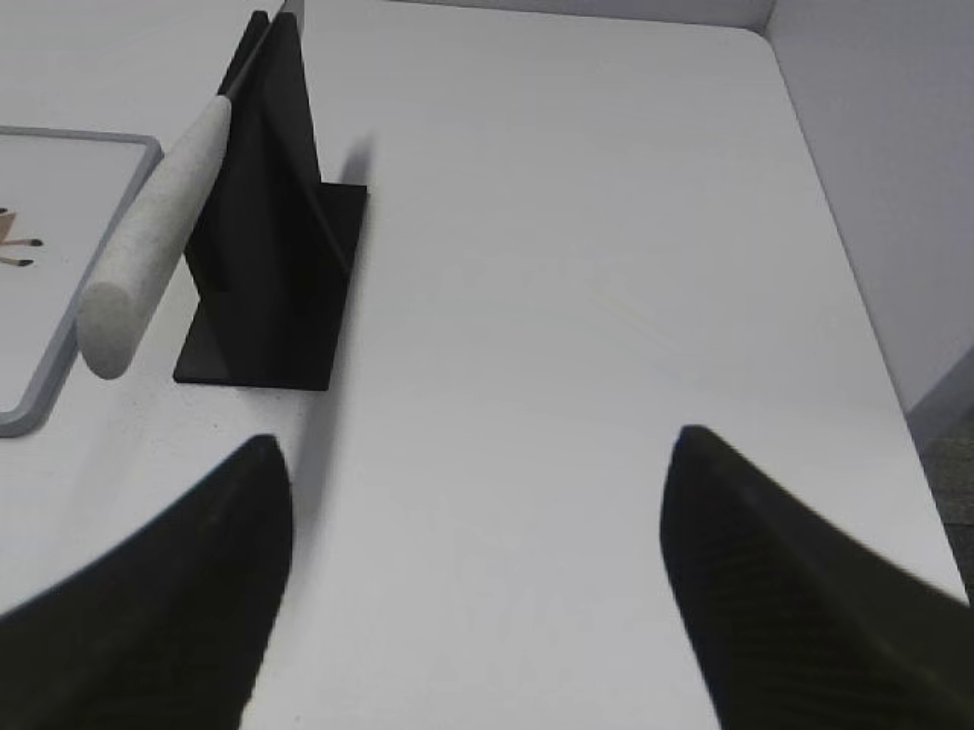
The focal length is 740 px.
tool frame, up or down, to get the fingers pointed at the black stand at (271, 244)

Down.

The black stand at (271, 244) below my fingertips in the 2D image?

No.

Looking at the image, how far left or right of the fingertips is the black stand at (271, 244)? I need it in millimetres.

98 mm left.

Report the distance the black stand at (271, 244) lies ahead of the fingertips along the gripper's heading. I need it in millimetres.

About 252 mm.

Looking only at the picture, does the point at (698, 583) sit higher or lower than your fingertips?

Lower.

